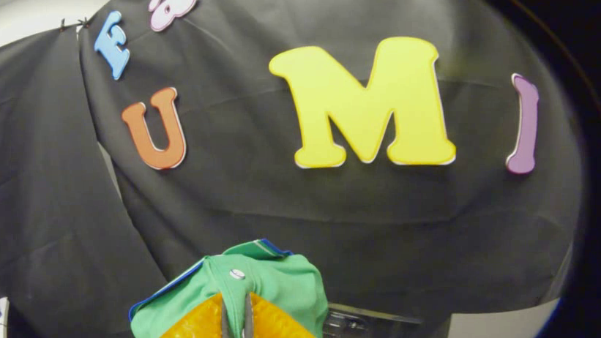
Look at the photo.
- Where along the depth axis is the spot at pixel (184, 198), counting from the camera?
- Around 69 centimeters.
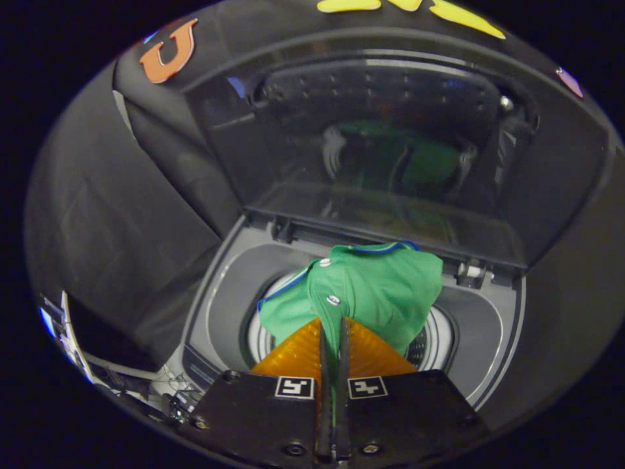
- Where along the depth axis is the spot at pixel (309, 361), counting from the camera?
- Around 9 centimeters.
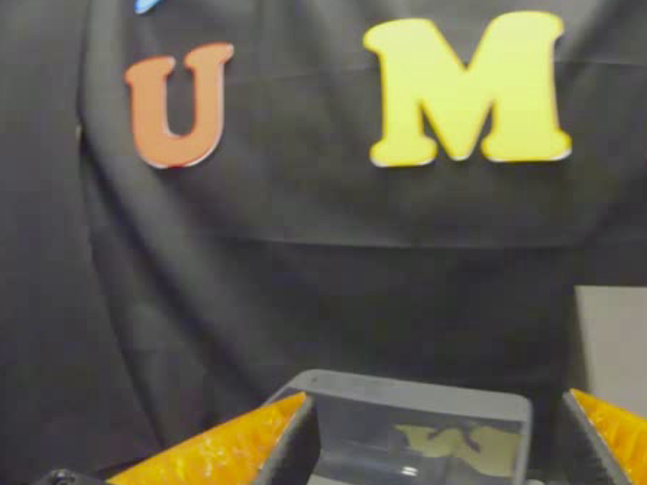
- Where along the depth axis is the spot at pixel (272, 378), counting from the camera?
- Around 94 centimeters.
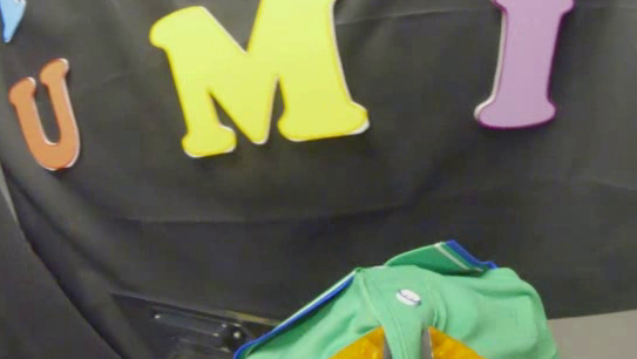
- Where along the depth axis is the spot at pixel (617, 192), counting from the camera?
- Around 51 centimeters.
